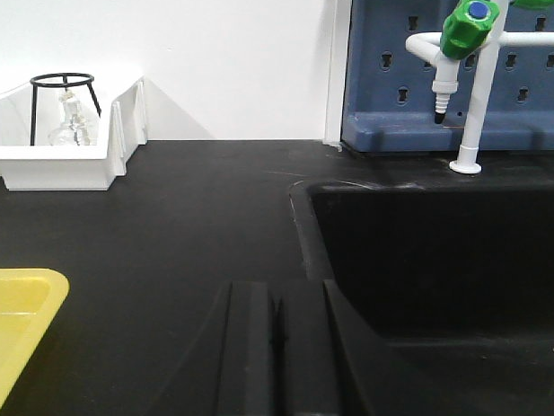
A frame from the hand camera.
What depth does the camera see the spot at (468, 21) at in mm? Just the number.
388
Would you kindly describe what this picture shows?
A black lab-style worktop with a recessed black sink, a white pipe fitting with green knobs in front of a blue pegboard, a white box holding clear glassware and a black ring stand, and part of a yellow tray.
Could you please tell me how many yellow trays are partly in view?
There is one yellow tray partly in view.
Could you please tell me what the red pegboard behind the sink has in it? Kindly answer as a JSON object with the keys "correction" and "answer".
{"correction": "The pegboard is blue, not red.", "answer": "It has rows of dark holes in it."}
Is pixel (426, 31) farther from the camera than pixel (163, 225), or is it the other way around?
pixel (426, 31)
